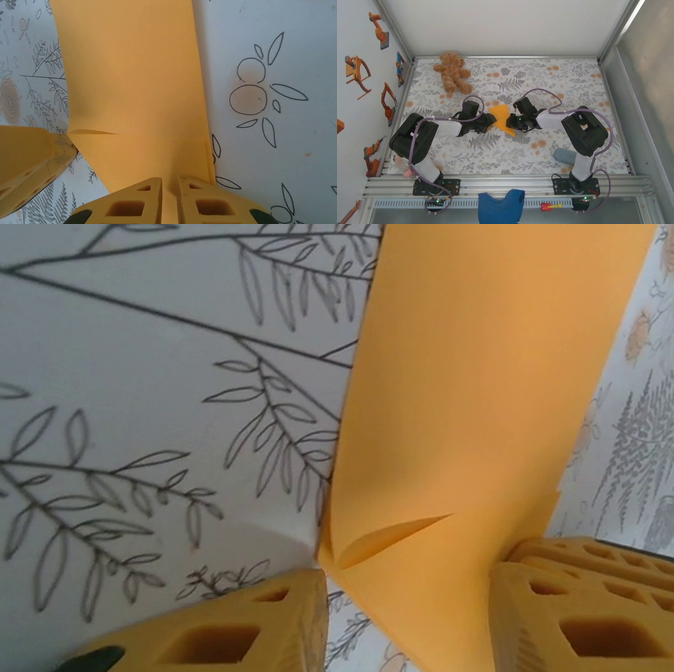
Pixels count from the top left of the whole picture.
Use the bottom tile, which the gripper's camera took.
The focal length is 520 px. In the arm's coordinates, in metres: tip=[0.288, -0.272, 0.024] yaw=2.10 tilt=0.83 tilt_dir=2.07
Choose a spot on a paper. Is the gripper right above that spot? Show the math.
Paper: pixel (507, 347)
Where the gripper would land: (356, 555)
Gap right in the image ≈ 0.046 m
Gap up in the image ≈ 0.031 m
Image right, in the arm's axes = (cos(yaw), sin(yaw)) = (cos(2.10), sin(2.10)) = (-0.505, 0.863)
Image up, in the arm's axes = (-sin(yaw), cos(yaw)) = (-0.863, -0.505)
Move = gap right × image right + gap up × image up = 0.046 × (-0.505, 0.863) + 0.031 × (-0.863, -0.505) = (-0.050, 0.024) m
New position = tip + move = (0.288, -0.272) + (-0.050, 0.024) = (0.238, -0.248) m
Length of the move = √((-0.050)² + 0.024²) = 0.055 m
Lined up (within 0.02 m)? 0.055 ≥ 0.02, so no
